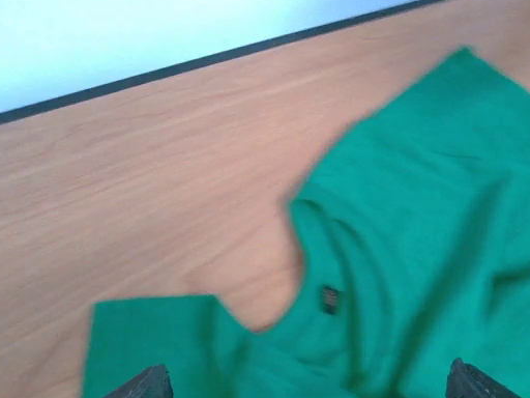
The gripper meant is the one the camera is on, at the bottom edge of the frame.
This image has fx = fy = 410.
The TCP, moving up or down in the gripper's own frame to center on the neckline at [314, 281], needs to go 7.2 centimeters down.
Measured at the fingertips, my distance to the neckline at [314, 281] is 18.9 centimeters.
